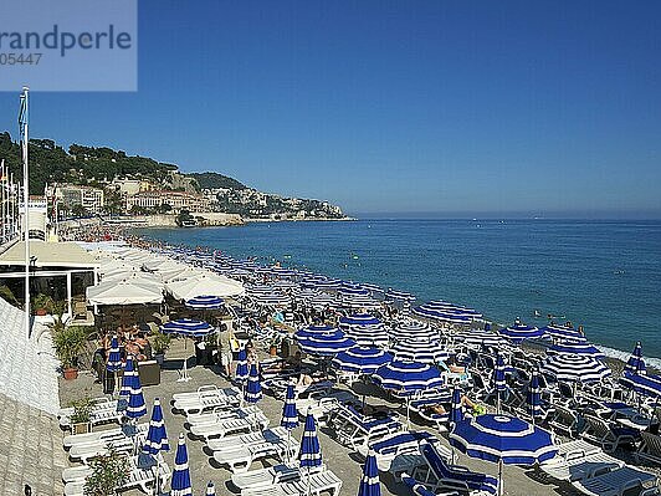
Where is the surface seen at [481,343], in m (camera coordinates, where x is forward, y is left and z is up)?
(15.47, -4.01, -2.55)

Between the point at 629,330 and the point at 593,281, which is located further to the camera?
the point at 593,281

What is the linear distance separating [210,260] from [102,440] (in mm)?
34990

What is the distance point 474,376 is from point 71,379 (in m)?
7.96

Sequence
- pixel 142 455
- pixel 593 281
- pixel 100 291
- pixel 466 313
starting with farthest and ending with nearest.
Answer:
pixel 593 281
pixel 466 313
pixel 100 291
pixel 142 455

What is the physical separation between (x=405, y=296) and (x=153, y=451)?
66.5 feet

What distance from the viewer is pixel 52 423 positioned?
8222 mm

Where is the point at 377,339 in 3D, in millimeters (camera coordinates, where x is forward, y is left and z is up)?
(14133, -1133, -2241)

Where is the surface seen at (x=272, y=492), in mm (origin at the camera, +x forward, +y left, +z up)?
(6437, 642, -2721)

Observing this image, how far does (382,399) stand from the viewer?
1064 centimetres

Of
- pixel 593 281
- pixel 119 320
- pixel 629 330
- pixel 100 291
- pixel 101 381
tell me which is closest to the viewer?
pixel 101 381

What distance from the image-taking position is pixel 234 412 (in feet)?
29.1

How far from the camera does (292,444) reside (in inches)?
303

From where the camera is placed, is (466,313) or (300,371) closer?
(300,371)

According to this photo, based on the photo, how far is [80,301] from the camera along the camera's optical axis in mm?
18258

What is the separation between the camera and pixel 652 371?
16.7 m

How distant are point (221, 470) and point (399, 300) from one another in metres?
20.9

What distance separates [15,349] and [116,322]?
12.9 feet

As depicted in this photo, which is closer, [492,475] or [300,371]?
[492,475]

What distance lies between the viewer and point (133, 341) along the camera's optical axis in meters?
12.5

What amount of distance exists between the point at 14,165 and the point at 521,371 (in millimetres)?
79737

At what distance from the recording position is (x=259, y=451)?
7430mm

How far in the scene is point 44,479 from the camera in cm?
635
